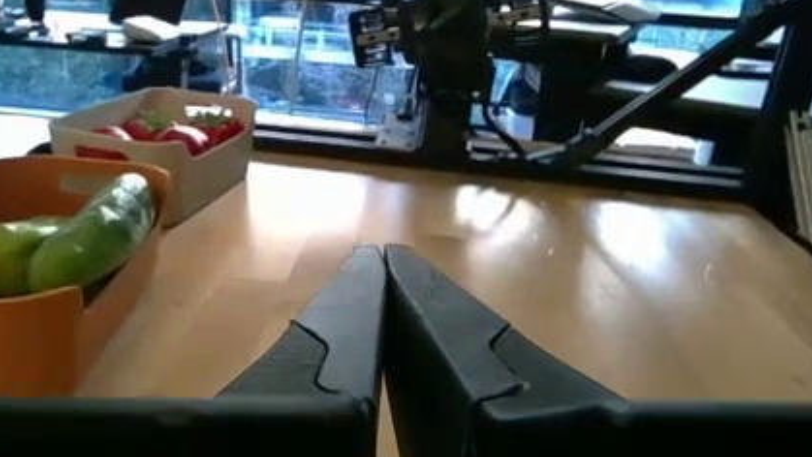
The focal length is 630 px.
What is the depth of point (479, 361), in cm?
6.5
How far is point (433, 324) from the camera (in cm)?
7.4
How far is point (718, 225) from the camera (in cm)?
64.2
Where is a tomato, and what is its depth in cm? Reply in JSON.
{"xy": [181, 134], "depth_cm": 61.2}
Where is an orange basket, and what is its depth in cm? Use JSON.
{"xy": [22, 351], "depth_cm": 30.9}
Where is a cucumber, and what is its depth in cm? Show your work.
Pixel: (86, 250)
Endpoints: (74, 217), (116, 266)
Span in the image = sqrt((116 - 74)^2 + (266 - 217)^2) = 65 px
Physical span: about 3.7 cm
Distance = focal length * physical span / span in the image = 630 * 3.7 / 65 = 35.9 cm
